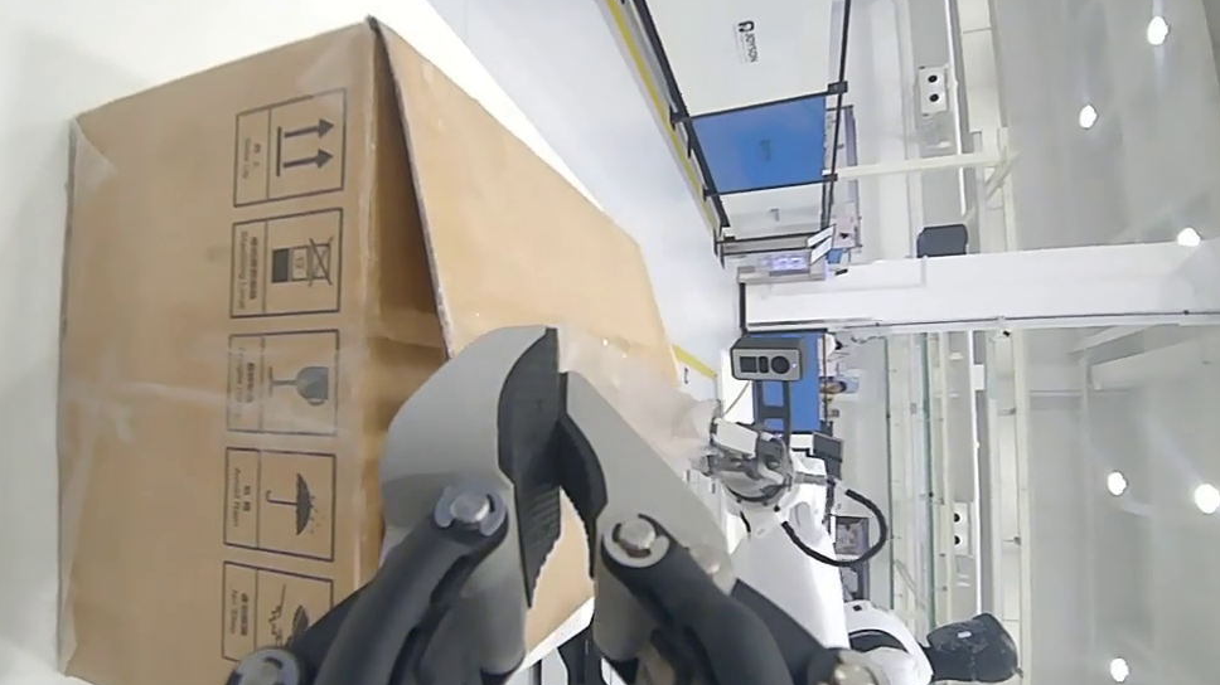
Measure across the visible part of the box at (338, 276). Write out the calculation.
True size: about 23.7 cm
Edge pixels: (61, 481), (520, 143)
Apparent size = sqrt((520 - 61)^2 + (481 - 143)^2) = 570 px
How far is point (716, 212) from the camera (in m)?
5.573
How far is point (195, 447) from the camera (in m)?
0.206
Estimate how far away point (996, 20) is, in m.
4.808
